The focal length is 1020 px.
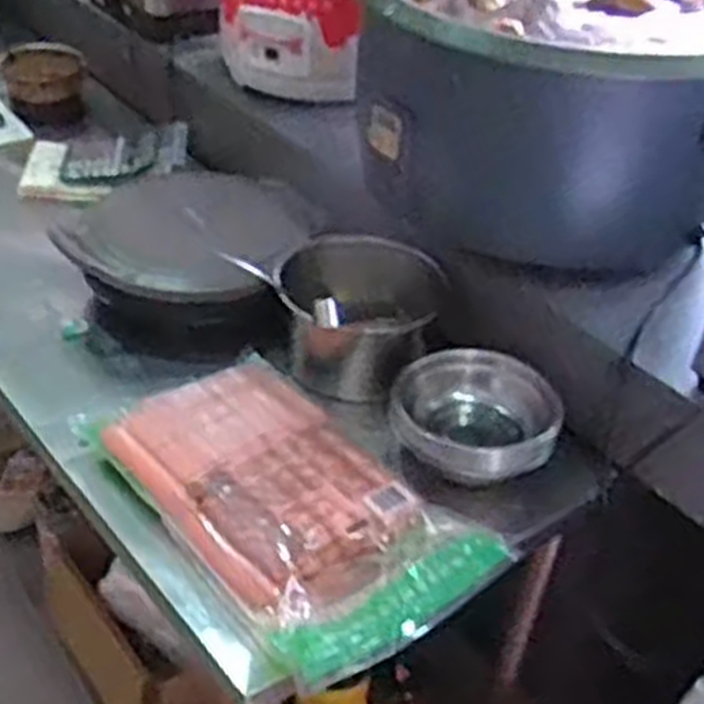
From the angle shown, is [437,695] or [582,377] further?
[437,695]

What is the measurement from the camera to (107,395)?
3.512 feet

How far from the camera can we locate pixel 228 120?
1441mm

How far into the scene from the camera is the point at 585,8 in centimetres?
110.7

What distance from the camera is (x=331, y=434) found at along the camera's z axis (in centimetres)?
98.4

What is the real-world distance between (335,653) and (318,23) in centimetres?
80.2

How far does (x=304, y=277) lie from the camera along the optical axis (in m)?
1.114

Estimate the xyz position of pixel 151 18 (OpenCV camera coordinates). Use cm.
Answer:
(-29.0, -47.7, 147.3)

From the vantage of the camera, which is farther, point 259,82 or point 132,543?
point 259,82

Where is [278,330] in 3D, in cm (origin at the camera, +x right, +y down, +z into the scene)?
(-8.1, -2.3, 110.3)

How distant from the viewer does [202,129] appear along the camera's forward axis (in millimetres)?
1476

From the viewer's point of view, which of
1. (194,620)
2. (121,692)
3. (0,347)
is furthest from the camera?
(121,692)

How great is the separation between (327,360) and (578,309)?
26.0 cm

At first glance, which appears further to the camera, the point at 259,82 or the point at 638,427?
the point at 259,82

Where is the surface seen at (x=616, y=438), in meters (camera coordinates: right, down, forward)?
(0.258, 0.087, 1.027)

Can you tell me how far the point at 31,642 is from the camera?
62.27 inches

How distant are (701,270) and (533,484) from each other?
29.1 centimetres

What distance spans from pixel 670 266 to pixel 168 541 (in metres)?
0.574

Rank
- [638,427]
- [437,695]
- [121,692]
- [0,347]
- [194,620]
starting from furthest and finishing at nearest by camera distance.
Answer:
[437,695] → [121,692] → [0,347] → [638,427] → [194,620]

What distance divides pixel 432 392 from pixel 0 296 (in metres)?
0.516

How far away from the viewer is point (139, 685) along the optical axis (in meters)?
1.240

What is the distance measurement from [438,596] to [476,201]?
0.404 m

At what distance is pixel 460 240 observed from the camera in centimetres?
110.1
